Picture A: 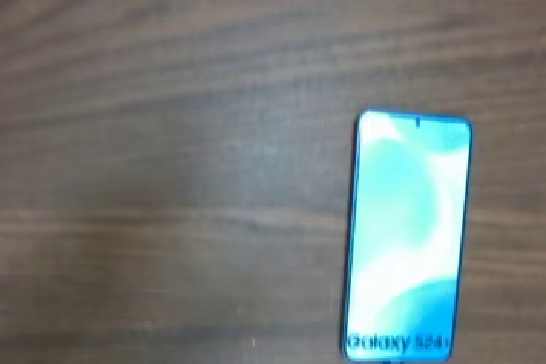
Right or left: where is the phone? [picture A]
Right
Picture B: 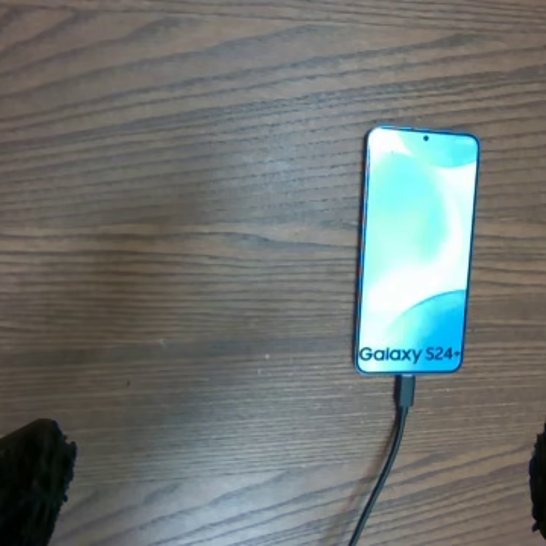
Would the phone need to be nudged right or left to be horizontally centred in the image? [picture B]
Left
